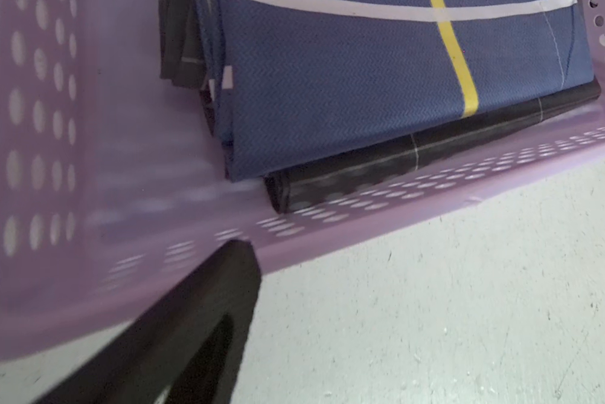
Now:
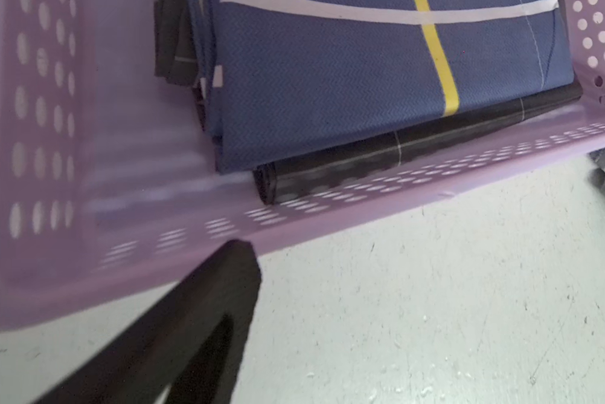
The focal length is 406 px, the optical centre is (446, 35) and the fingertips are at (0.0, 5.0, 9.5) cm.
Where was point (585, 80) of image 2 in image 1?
[604, 79]
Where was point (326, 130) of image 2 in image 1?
[342, 134]
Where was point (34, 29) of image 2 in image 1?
[30, 28]
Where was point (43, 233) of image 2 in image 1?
[41, 249]
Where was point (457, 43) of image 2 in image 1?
[474, 41]
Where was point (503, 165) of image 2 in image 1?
[524, 168]
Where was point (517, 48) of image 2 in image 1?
[536, 45]
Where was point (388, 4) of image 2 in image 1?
[403, 1]
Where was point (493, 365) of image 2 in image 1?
[516, 378]
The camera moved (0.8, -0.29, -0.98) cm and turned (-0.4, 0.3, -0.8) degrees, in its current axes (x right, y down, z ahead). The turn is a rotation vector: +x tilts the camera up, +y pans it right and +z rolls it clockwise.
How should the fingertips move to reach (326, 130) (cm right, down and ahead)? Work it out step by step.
In image 1: (342, 134)
Lens distortion: small
Without the rotation = (342, 134) rotated by (0.4, -0.3, 0.8) degrees = (339, 130)
Shift in x = 339 - 326 = 13 px
Pixels from centre = 339 - 446 = -107 px
Depth = (focal length * move right - pixels from centre * move ahead) / shift = (406 * 0.8 - (-107) * (-0.98)) / 13 = (324.8 - 104.86) / 13 = 219.94 / 13 = 16.9 cm
Right of the camera: about -5.0 cm
Down from the camera: about 3.7 cm
From the fingertips = (right, down, depth) - fingertips = (-5.0, 3.7, 16.9) - (0.0, 5.0, 9.5) = (-5.0, -1.3, 7.4) cm
Would the fingertips close on that exact spot? no
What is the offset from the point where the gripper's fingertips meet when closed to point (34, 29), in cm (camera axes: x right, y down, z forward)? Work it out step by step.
In image 1: (30, 28)
Lens distortion: small
Without the rotation = (30, 28) rotated by (0.4, -0.3, 0.8) degrees = (26, 19)
Shift in y = 19 - 29 = -10 px
Pixels from centre = 19 - 35 = -16 px
Depth = (focal length * move down - pixels from centre * move ahead) / shift = (406 * (-0.29) - (-16) * (-0.98)) / (-10) = (-117.74 - 15.68) / (-10) = -133.42 / (-10) = 13.3 cm
Right of the camera = (x - centre x) * depth / focal length = (34 - 446) * 13.3 / 406 = -13.5 cm
Down from the camera = (y - centre y) * depth / focal length = (29 - 35) * 13.3 / 406 = -0.2 cm
From the fingertips = (right, down, depth) - fingertips = (-13.5, -0.2, 13.3) - (0.0, 5.0, 9.5) = (-13.5, -5.2, 3.8) cm
Would the fingertips close on that exact spot? no
